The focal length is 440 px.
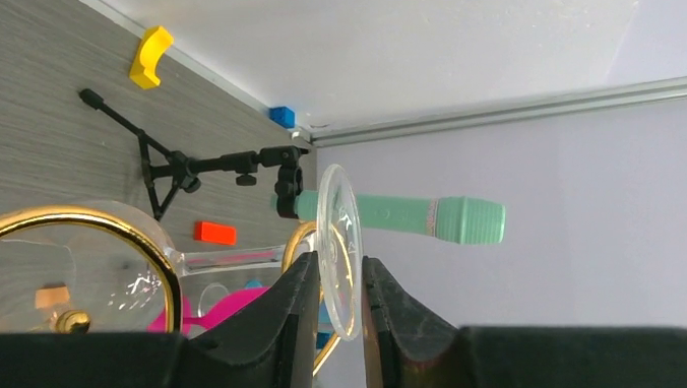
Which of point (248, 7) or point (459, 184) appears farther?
point (459, 184)

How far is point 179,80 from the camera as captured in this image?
60.1 centimetres

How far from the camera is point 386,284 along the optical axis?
0.351 feet

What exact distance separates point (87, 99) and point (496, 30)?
518 mm

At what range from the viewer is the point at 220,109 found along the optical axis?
0.682 meters

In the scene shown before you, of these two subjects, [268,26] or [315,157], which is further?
[315,157]

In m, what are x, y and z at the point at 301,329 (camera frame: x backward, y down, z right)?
(-0.093, 0.029, -0.009)

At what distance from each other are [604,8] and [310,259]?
0.614 meters

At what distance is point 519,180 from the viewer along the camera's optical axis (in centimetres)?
85.6

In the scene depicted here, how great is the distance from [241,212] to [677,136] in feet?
2.515

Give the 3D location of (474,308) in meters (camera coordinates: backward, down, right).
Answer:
(-0.849, 0.223, 0.255)

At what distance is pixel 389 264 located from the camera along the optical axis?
36.38 inches

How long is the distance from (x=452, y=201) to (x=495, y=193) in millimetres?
503

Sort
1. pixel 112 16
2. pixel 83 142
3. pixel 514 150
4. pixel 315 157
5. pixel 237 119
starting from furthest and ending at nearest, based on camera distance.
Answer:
pixel 315 157, pixel 514 150, pixel 237 119, pixel 112 16, pixel 83 142

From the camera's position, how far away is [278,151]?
0.449 m

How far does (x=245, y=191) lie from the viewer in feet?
2.367

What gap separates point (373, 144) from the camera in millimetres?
984
